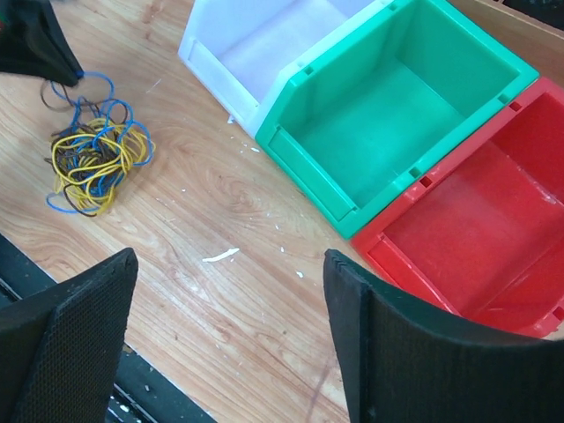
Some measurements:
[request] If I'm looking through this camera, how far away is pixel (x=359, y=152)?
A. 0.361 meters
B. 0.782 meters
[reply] A
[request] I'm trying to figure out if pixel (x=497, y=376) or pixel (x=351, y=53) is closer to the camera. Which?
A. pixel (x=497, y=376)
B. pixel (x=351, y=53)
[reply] A
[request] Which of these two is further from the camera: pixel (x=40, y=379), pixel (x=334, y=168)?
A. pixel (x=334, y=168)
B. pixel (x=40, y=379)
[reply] A
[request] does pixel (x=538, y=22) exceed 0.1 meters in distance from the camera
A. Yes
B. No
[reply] A
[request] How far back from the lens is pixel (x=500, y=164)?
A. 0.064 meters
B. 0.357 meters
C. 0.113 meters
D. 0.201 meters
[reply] B
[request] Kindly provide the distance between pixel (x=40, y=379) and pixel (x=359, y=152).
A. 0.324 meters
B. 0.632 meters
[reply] A
